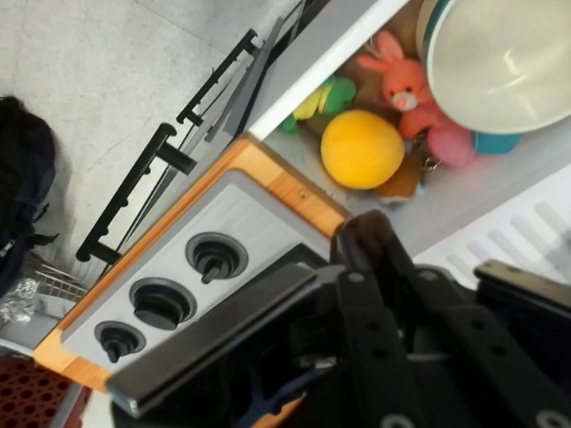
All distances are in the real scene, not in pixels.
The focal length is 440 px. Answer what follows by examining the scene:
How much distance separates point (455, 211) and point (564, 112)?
0.106 metres

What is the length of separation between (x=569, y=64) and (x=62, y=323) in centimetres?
48.9

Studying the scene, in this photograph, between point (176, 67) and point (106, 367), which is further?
point (176, 67)

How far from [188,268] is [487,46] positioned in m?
0.277

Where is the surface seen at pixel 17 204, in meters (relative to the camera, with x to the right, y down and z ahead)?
(-0.561, -0.019, 0.943)

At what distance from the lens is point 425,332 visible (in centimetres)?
9.7

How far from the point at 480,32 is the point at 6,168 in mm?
953

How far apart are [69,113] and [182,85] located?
27.6 cm

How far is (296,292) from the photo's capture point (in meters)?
0.112

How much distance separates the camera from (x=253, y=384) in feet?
0.305

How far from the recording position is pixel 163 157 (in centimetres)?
37.5

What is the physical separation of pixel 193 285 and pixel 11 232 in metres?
0.758

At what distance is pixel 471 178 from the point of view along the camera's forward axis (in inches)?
14.08

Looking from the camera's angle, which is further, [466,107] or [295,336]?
[466,107]

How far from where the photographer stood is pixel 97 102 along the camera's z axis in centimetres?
95.8

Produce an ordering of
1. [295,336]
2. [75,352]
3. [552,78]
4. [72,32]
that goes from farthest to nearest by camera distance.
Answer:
[72,32], [75,352], [552,78], [295,336]

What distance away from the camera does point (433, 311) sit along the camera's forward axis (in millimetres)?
108

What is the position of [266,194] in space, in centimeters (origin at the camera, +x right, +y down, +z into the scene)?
(-1.3, -1.4, 31.3)

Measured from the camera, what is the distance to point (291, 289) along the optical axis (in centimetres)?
11.2

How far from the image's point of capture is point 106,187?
1.094m

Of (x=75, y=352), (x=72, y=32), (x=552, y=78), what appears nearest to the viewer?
(x=552, y=78)

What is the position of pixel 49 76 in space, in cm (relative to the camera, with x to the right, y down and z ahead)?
(-49.2, -28.7, 93.7)
